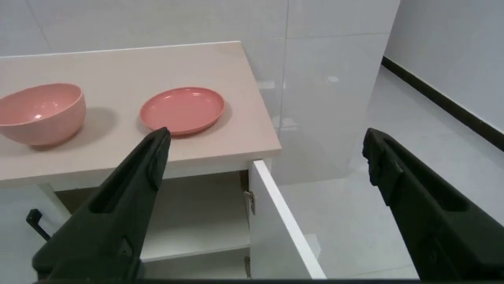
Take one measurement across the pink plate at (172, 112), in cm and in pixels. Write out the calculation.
Actual span ≈ 16.6 cm
Edges: (140, 116), (224, 106)
Span in the image = √((224 − 140)² + (116 − 106)²) = 85 px
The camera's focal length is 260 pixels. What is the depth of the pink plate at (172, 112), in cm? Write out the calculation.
Distance = focal length × actual span ÷ span in the image = 260 × 16.6 ÷ 85 = 50.8 cm
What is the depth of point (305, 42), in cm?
95.7
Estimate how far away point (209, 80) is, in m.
0.658
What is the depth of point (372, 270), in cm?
103.3
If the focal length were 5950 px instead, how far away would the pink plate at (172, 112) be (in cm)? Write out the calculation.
Distance = focal length × actual span ÷ span in the image = 5950 × 16.6 ÷ 85 = 1162.0 cm
